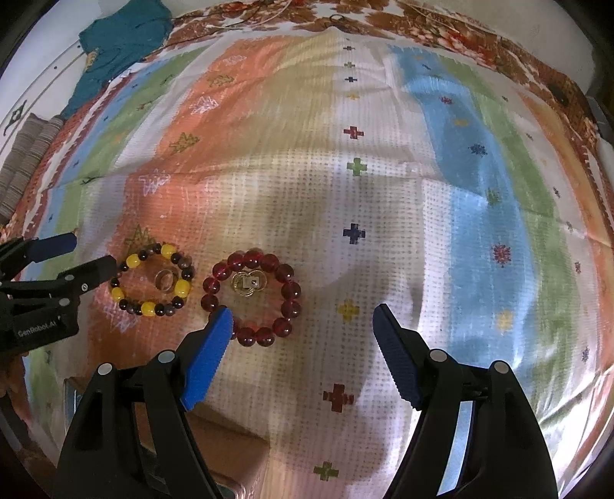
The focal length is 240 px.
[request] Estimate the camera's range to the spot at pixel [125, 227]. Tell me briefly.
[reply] 7.2 in.
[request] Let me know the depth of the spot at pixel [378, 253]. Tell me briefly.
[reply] About 6.4 in from the camera.
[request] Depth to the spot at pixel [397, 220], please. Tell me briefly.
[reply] Looks like 6.6 in.
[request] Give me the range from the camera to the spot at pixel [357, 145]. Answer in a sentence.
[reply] It's about 7.7 in away.
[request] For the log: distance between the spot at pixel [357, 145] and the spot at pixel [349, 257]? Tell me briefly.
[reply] approx 4.2 in
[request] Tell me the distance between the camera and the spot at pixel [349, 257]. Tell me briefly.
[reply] Close to 6.5 in.
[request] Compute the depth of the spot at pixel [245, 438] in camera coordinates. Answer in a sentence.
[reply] I'd estimate 4.7 in.
